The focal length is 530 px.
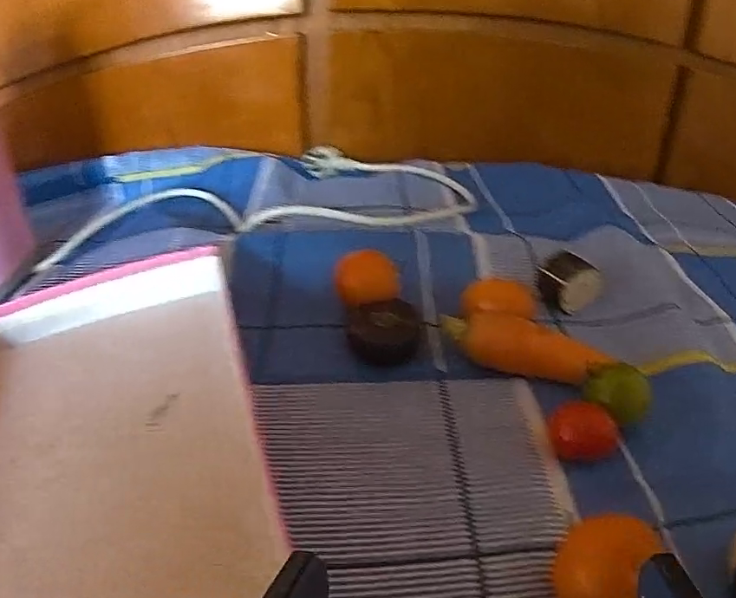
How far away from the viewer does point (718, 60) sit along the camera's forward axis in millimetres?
463

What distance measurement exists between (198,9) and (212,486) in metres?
0.440

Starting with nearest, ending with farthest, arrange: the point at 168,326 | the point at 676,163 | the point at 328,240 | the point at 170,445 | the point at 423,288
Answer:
the point at 170,445 < the point at 168,326 < the point at 423,288 < the point at 328,240 < the point at 676,163

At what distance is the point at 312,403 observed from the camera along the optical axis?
0.822ft

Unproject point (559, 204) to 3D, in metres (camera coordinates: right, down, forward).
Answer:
(0.156, -0.084, 0.426)

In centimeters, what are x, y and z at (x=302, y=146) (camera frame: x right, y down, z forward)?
(-7.0, -15.5, 52.4)

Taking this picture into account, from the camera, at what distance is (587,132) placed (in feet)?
1.705

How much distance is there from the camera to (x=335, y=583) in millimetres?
168

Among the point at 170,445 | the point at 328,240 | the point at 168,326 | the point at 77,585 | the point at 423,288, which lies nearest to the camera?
the point at 77,585

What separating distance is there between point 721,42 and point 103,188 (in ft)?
2.178

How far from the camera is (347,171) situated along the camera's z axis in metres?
0.511

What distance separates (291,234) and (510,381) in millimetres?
180

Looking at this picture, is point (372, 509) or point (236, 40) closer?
point (372, 509)

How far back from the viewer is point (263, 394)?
256mm

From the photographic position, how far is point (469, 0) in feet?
1.473

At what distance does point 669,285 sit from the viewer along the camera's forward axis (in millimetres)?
336

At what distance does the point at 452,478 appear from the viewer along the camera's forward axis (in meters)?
0.208

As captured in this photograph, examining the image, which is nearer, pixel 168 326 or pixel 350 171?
pixel 168 326

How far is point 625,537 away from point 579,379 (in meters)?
0.114

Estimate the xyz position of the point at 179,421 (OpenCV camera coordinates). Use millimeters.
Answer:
(-91, 53, 238)

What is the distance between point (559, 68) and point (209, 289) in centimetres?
39.6

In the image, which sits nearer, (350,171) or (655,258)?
(655,258)

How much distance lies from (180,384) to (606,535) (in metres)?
0.210
